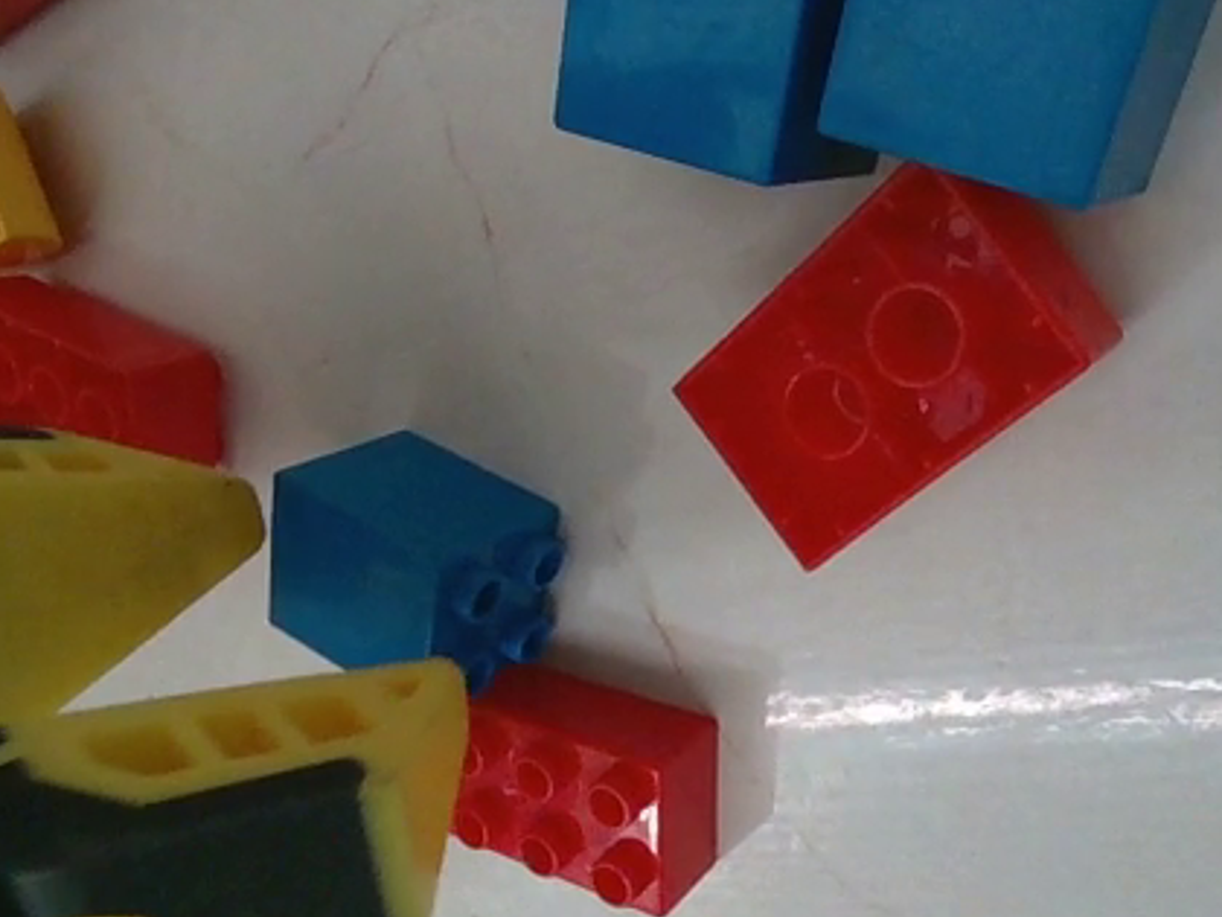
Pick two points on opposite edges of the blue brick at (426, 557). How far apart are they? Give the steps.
Actual size ≈ 4.9 cm
Edges: (272, 532), (553, 578)
Apparent size = √((553 − 272)² + (578 − 532)²) = 285 px
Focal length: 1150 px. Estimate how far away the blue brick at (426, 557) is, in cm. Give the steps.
Depth = focal length × actual size / apparent size = 1150 × 4.9 / 285 = 19.8 cm
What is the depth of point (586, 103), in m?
0.14
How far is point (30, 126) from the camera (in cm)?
24.7
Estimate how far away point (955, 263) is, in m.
0.13
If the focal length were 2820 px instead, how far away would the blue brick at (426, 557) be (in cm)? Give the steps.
Depth = focal length × actual size / apparent size = 2820 × 4.9 / 285 = 48.5 cm
